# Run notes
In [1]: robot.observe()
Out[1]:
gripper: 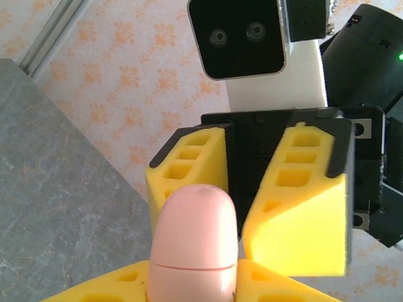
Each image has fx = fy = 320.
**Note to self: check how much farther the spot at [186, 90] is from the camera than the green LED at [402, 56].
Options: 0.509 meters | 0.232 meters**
0.509 meters

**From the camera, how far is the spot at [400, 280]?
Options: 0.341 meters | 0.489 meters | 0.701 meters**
0.701 meters

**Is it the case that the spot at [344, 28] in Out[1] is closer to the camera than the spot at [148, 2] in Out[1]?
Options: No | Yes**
Yes

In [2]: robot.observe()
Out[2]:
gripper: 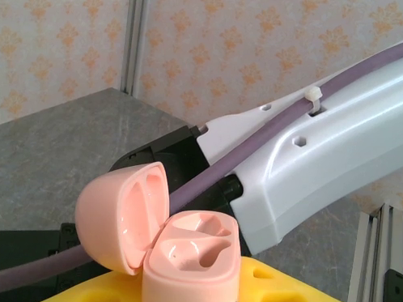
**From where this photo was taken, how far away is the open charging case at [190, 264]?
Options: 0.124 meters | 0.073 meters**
0.073 meters

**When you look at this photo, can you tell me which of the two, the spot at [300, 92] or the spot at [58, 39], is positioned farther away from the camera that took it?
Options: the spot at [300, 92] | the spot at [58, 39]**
the spot at [58, 39]

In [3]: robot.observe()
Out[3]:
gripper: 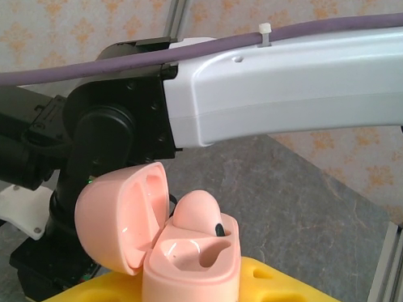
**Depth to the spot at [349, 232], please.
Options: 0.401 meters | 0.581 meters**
0.581 meters

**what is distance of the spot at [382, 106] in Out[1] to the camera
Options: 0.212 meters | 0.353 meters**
0.212 meters

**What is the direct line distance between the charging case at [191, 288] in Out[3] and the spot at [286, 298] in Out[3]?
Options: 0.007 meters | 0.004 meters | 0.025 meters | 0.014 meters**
0.025 meters

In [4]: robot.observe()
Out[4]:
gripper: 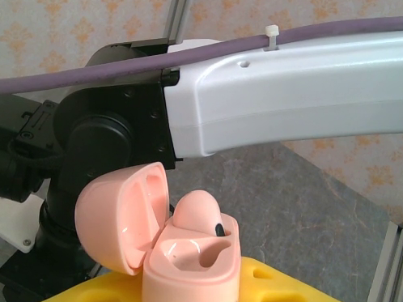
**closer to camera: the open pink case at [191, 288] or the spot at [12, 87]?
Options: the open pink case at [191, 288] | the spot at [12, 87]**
the open pink case at [191, 288]

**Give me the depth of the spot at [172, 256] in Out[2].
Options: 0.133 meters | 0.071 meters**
0.071 meters

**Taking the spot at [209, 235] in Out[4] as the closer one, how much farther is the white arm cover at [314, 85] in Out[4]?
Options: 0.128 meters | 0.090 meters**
0.090 meters

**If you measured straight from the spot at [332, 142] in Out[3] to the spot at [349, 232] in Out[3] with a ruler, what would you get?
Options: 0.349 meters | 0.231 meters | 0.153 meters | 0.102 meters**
0.231 meters

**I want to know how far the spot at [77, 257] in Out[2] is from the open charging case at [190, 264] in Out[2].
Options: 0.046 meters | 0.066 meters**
0.066 meters

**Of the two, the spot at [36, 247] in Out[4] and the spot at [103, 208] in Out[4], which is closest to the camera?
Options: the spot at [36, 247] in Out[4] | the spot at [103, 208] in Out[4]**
the spot at [103, 208] in Out[4]

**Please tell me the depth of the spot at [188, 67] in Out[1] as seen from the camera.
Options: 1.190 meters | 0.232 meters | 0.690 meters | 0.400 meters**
0.690 meters

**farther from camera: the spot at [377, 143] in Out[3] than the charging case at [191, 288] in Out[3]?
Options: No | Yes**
Yes

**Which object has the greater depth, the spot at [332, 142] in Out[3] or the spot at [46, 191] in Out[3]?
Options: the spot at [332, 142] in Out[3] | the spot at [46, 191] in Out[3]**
the spot at [332, 142] in Out[3]

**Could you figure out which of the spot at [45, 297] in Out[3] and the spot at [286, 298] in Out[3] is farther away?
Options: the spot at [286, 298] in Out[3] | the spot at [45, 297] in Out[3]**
the spot at [45, 297] in Out[3]

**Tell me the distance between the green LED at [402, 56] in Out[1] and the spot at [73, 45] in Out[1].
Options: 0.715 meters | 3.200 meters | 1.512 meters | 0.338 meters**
0.715 meters

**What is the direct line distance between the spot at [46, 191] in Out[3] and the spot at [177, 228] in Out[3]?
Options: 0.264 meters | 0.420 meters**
0.264 meters

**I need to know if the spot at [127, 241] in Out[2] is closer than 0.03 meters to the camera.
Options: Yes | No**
No

